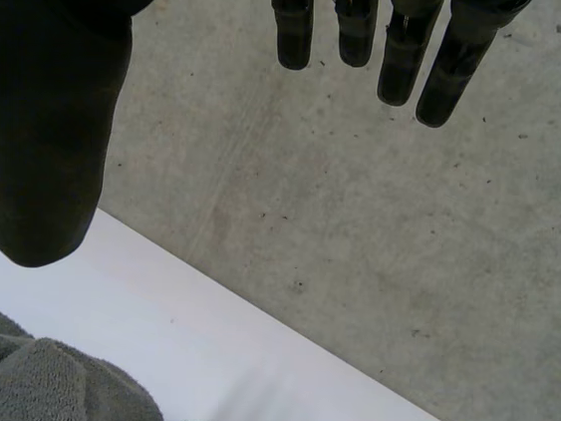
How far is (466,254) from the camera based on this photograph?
0.60 meters

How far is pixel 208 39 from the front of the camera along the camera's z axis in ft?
2.28

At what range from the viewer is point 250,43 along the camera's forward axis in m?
0.67

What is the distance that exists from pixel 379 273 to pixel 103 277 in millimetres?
424

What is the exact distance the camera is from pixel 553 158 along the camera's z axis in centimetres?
55.8

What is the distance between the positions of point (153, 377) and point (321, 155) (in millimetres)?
411

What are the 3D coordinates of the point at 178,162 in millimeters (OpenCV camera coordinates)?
(-190, -90, 733)

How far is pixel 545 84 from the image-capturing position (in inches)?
21.80

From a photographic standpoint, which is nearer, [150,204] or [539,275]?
[539,275]

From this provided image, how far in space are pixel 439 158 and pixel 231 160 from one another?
1.138ft

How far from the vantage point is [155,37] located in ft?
2.38

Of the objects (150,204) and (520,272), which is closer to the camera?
(520,272)

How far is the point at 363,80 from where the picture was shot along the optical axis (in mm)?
626

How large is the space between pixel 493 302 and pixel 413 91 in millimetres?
346

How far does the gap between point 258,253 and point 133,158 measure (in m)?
0.31

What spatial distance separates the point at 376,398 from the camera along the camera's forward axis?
0.61 meters

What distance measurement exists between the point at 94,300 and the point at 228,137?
0.35 meters

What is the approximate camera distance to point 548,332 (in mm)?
578

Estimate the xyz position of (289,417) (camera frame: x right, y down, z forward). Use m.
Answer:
(0.012, 0.266, 0.505)

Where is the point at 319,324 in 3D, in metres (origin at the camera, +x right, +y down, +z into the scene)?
(0.067, 0.197, 0.678)
